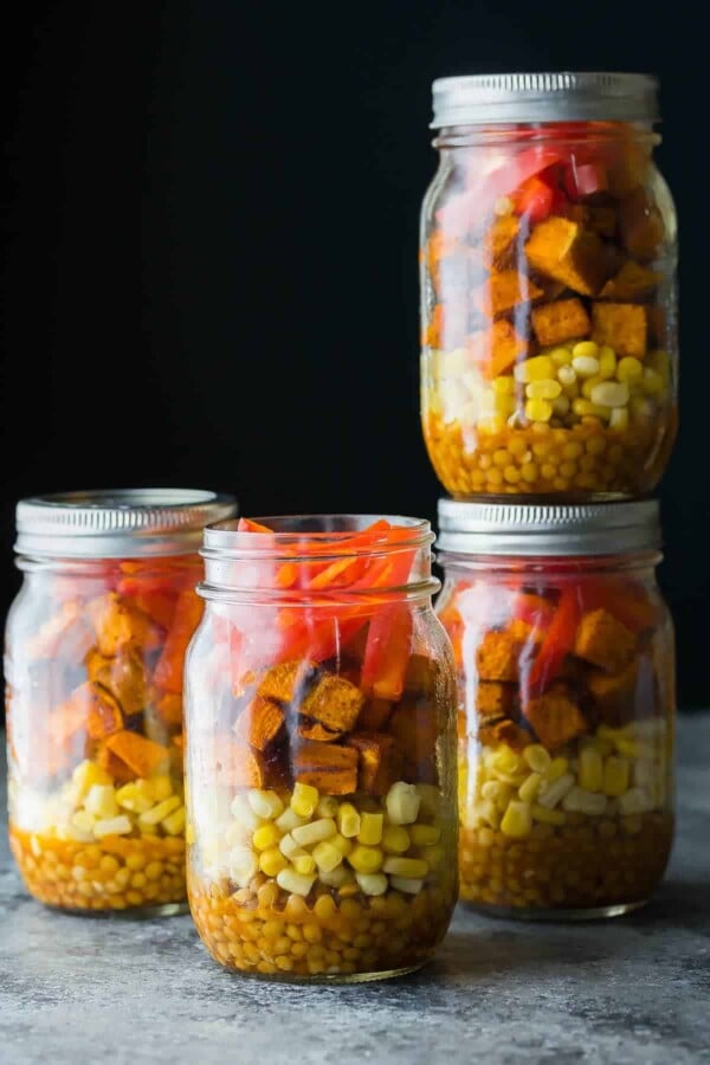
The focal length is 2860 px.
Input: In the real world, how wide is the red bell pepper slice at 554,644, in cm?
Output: approximately 0.9 cm
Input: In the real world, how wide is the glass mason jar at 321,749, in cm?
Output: approximately 7.5 cm
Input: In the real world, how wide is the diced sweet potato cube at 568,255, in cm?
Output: approximately 1.7 cm
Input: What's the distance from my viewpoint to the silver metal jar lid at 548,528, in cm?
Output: approximately 88.2 cm
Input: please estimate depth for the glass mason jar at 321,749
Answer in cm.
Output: approximately 80.7 cm
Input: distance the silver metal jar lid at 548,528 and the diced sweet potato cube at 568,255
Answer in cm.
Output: approximately 8.5 cm
